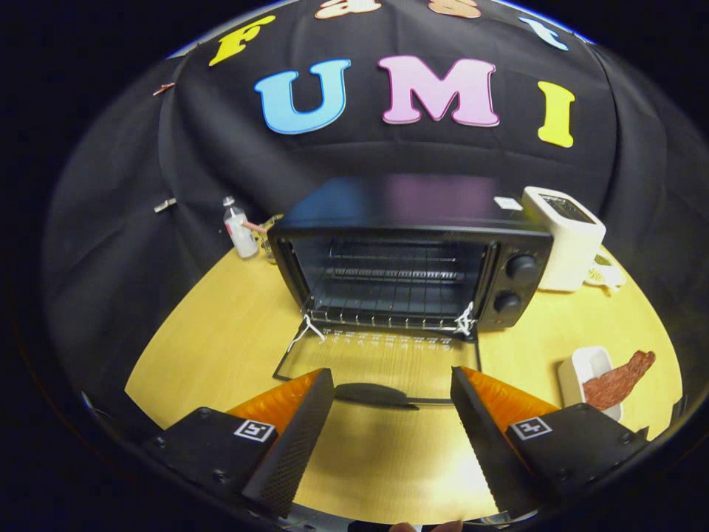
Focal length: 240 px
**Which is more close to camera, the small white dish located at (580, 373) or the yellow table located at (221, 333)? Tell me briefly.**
It's the small white dish.

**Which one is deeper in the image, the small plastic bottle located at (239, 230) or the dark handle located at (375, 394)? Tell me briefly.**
I think the small plastic bottle.

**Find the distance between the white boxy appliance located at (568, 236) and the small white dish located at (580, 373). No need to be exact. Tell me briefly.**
25 centimetres

